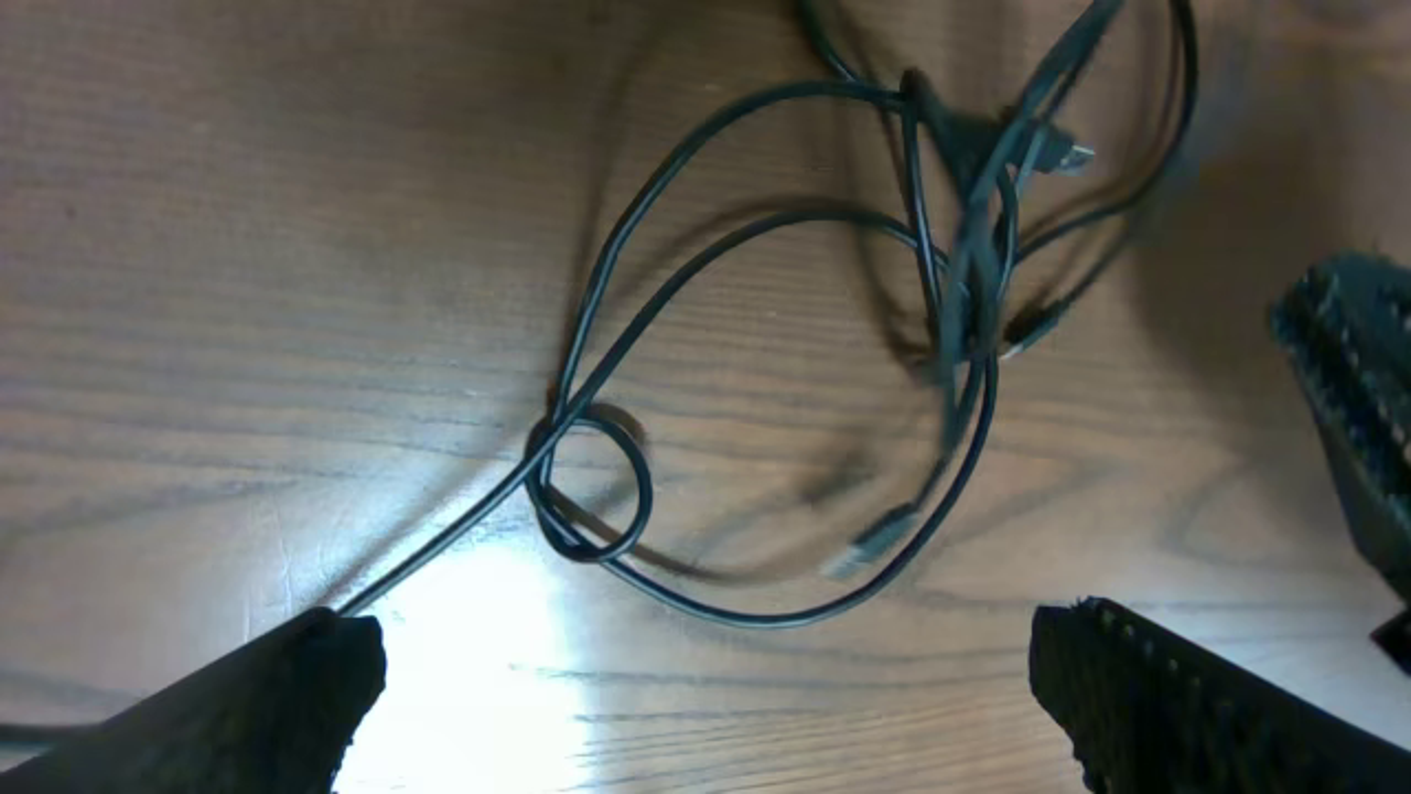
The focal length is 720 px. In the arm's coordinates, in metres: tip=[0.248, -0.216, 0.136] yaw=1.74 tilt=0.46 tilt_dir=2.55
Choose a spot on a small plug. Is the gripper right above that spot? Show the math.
Small plug: pixel (889, 528)
Where the gripper would land: (561, 446)
Error right in the image ≈ 0.123 m
Error up in the image ≈ -0.038 m
Image right, in the arm's axes = (cos(yaw), sin(yaw)) = (cos(1.74), sin(1.74)) = (-0.168, 0.986)
Image up, in the arm's axes = (-sin(yaw), cos(yaw)) = (-0.986, -0.168)
Move = error right * image right + error up * image up = 0.123 * (-0.168, 0.986) + (-0.038) * (-0.986, -0.168) = (0.017, 0.128) m
New position = tip + move = (0.248, -0.216) + (0.017, 0.128) = (0.265, -0.088) m
Distance to move = sqrt(0.017^2 + 0.128^2) = 0.129 m
Lined up (within 0.02 m)? 0.129 >= 0.02, so no
